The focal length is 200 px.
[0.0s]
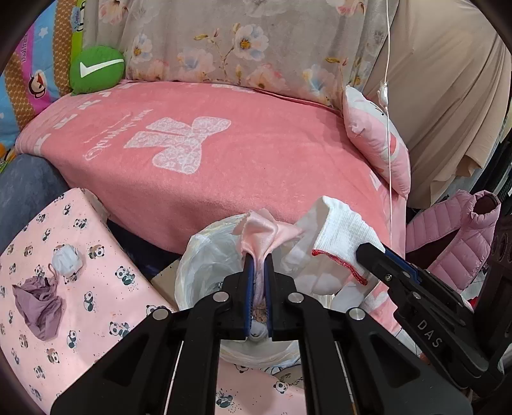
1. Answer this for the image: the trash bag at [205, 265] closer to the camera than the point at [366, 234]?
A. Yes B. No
B
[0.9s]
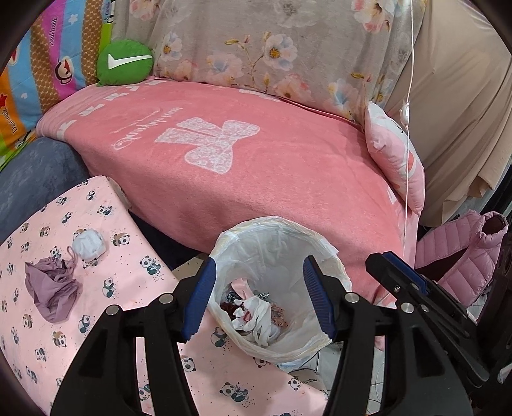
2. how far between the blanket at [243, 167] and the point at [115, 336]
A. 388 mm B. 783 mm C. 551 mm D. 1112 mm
A
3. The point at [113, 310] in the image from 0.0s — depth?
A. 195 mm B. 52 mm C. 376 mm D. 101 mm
A
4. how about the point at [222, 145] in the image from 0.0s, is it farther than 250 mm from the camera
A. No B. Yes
B
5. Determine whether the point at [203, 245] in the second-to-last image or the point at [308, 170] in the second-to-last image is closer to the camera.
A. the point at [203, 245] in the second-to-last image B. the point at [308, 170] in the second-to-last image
A
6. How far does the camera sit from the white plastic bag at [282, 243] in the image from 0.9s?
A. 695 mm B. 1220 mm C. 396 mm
C
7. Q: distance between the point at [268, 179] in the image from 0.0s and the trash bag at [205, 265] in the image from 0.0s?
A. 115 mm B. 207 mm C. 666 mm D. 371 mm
B
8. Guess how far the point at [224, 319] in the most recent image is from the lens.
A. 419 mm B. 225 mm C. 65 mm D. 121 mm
B
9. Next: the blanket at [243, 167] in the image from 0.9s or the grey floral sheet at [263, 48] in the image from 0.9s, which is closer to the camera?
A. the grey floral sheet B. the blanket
B
